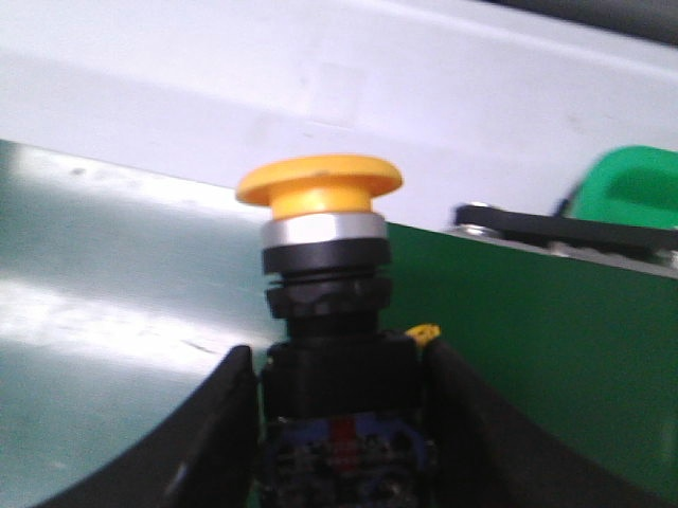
(1) how far away is the point at (482, 231) from the camera in this shot
[inches]
Solution: It's roughly 9.6 in from the lens.
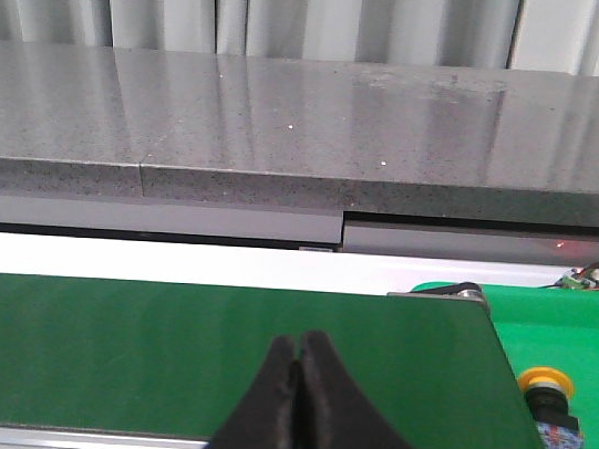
(2) how far away is the point at (452, 113) from the camera in this shot
[inches]
Solution: It's roughly 32.3 in from the lens.
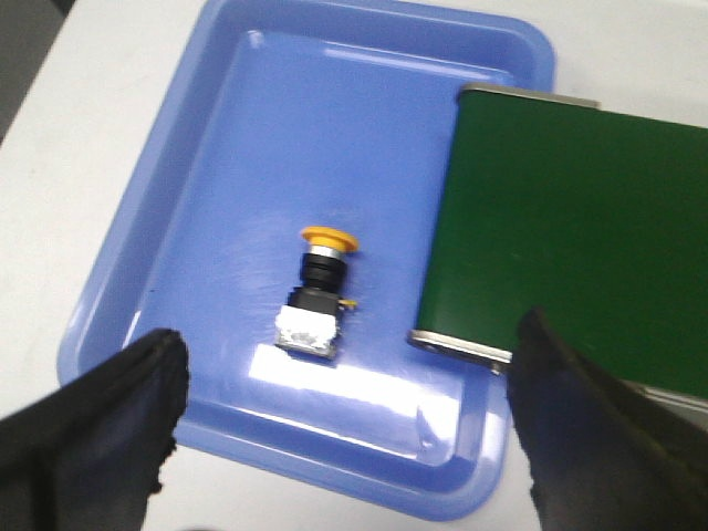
(3) how far away is the point at (19, 257) from the camera in this shot
[inches]
Solution: It's roughly 14.9 in from the lens.
